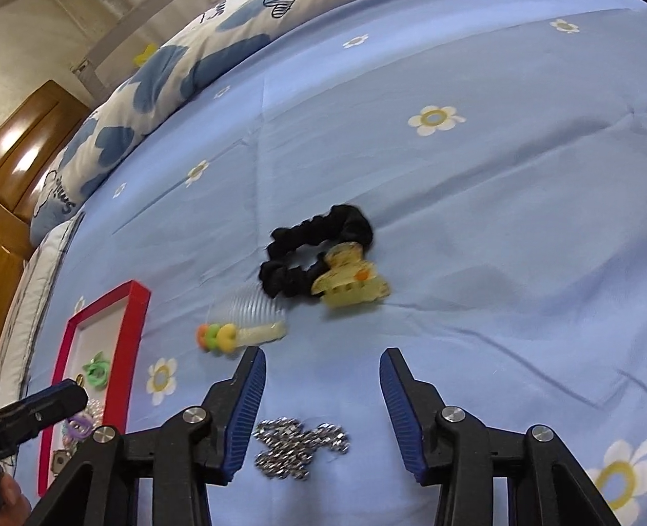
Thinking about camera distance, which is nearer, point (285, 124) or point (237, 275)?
point (237, 275)

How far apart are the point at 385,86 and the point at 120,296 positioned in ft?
1.354

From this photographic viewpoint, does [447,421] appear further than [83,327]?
No

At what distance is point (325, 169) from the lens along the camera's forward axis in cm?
28.7

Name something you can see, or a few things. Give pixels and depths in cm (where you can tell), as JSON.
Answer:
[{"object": "silver chain", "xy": [299, 444]}, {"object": "tray", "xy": [128, 327], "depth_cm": 28.4}, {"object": "scrunchie", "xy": [312, 250]}, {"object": "comb", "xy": [243, 321], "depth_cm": 23.2}]

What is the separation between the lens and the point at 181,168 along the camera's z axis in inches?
18.50

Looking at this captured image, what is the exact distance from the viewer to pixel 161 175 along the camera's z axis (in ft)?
1.662

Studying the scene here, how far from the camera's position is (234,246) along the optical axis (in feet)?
0.956

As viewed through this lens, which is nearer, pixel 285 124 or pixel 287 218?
pixel 287 218

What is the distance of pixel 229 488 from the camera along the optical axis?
0.526 feet

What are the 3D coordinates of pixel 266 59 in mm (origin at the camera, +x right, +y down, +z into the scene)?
(-129, -470, 611)

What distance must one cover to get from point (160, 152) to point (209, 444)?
688mm

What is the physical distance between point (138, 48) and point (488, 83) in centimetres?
170.9

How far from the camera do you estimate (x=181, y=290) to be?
0.300 metres

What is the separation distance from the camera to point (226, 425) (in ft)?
0.239

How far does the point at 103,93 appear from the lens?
1.261m

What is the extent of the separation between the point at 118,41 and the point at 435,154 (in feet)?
5.853

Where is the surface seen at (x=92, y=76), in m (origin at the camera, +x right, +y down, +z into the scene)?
(-1.262, -1.047, 1.162)
